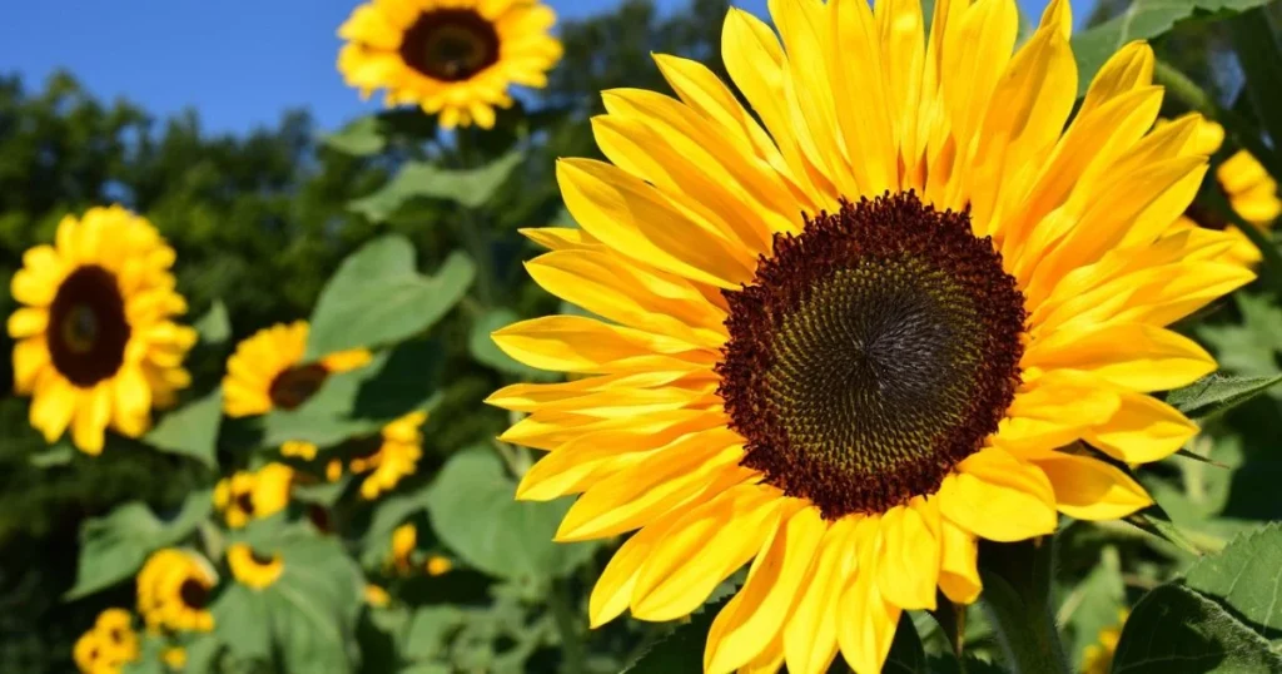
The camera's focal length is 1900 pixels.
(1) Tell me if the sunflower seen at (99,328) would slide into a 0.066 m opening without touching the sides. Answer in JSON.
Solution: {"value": false}
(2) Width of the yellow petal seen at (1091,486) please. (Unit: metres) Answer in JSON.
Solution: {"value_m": 0.018}
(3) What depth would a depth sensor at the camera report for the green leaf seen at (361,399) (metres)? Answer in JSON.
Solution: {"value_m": 1.137}
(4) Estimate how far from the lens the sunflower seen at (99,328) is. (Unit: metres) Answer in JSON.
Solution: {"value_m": 1.253}
